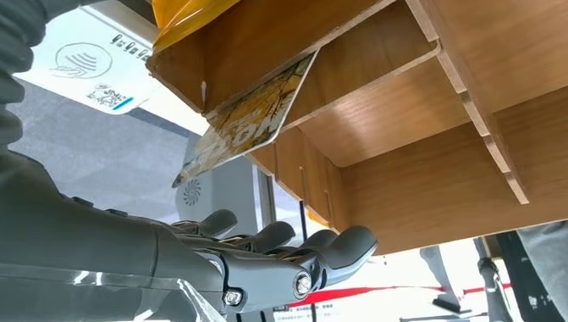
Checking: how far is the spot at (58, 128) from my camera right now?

The spot at (58, 128) has a depth from the camera of 70.9 inches.

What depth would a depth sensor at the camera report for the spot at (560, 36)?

The camera sees the spot at (560, 36) at a depth of 6.8 inches.

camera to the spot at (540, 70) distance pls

The spot at (540, 70) has a depth from the camera of 7.3 inches.

